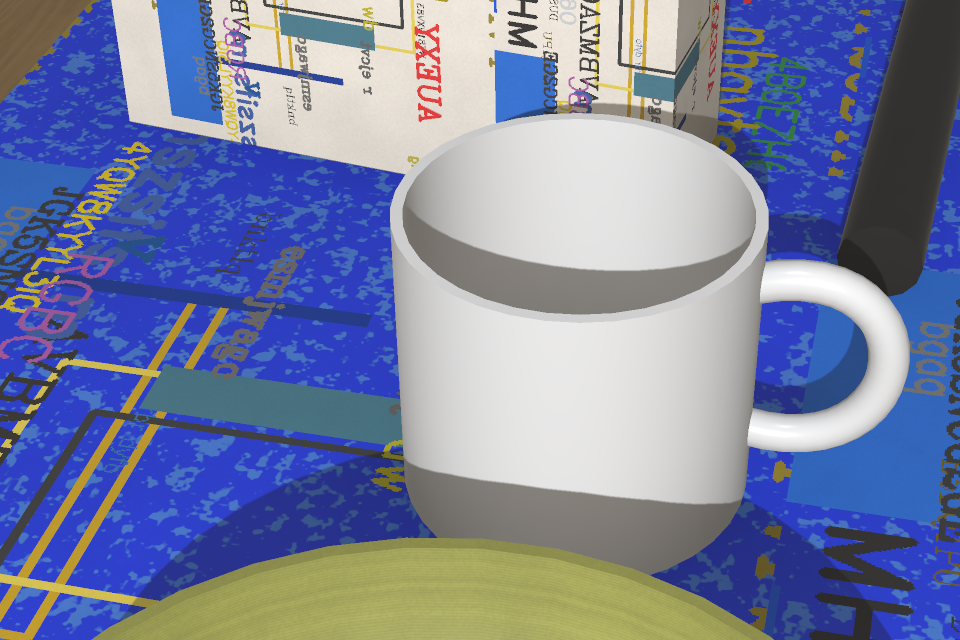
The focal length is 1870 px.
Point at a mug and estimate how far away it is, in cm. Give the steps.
Position in the image: (609, 389)
Edges: (398, 356), (904, 326)
Size in pixels = √((904 − 398)² + (356 − 326)²) = 507 px
Physical size ≈ 12.2 cm
Depth = focal length × physical size / size in pixels = 1870 × 12.2 / 507 = 45.0 cm
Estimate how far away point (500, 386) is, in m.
0.428
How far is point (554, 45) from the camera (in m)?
0.562
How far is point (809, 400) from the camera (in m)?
0.516
